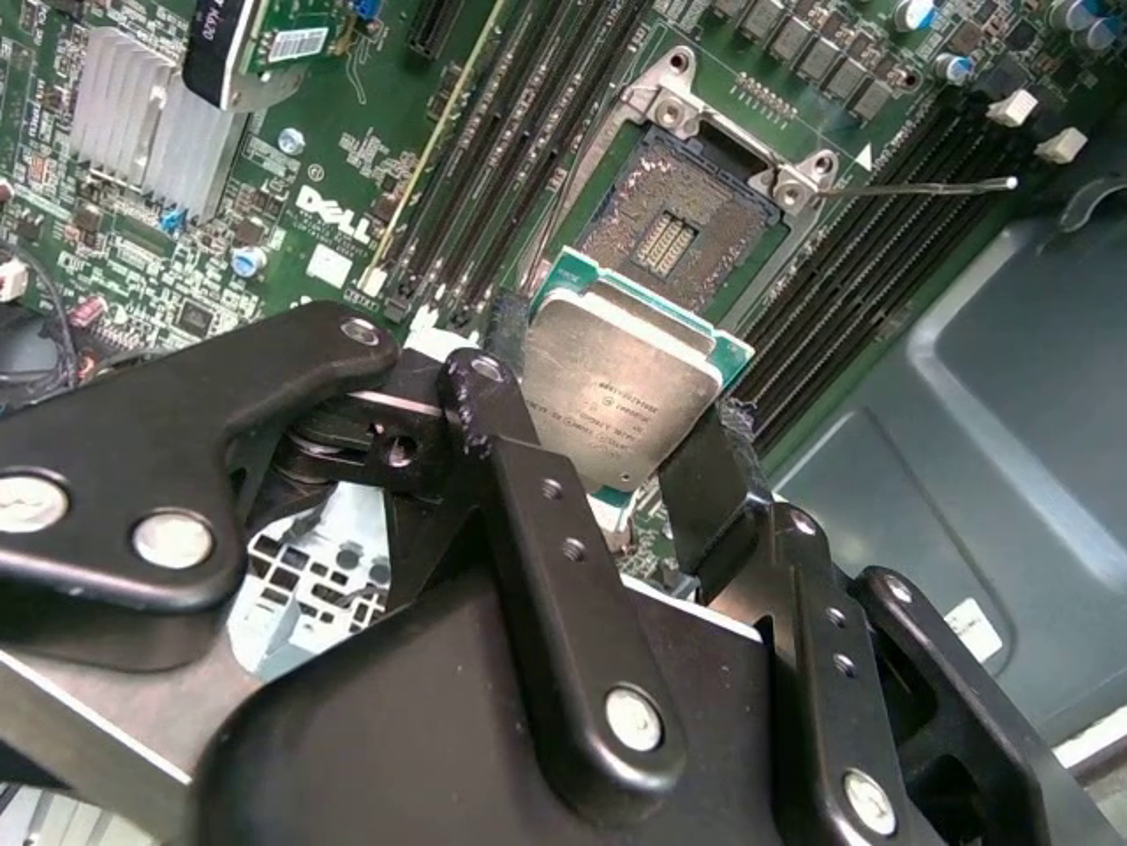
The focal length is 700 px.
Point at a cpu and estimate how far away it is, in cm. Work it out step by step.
Location: (620, 390)
Endpoints: (526, 328), (680, 440)
Size in the image = √((680 − 526)² + (440 − 328)²) = 190 px
Physical size ≈ 4.2 cm
Distance = focal length × physical size / size in the image = 700 × 4.2 / 190 = 15.5 cm
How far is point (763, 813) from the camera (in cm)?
7.1
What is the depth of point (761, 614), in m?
0.104
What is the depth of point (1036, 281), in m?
0.211
